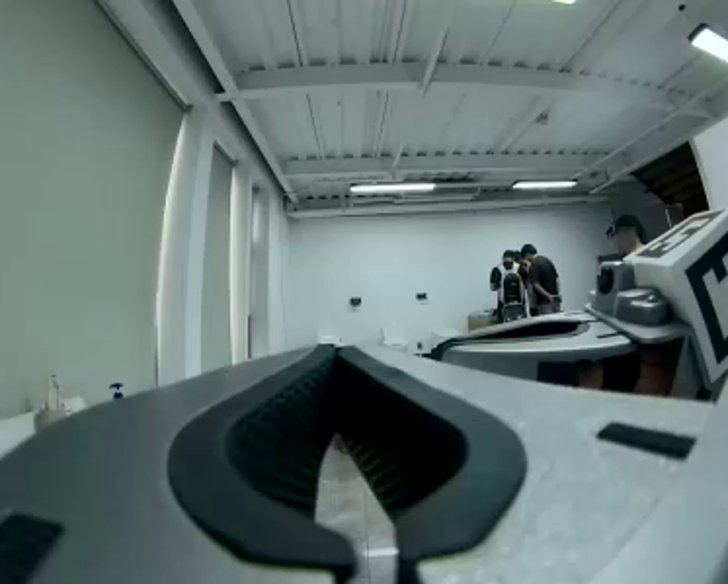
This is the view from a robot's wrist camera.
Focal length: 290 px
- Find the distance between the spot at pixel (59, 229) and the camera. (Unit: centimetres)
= 82.0
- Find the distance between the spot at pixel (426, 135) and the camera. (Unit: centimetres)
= 301.3
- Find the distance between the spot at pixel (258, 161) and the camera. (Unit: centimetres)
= 302.1
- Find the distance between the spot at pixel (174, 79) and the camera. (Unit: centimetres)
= 130.3
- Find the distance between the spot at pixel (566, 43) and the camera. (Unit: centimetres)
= 154.0
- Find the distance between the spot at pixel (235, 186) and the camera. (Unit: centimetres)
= 284.8
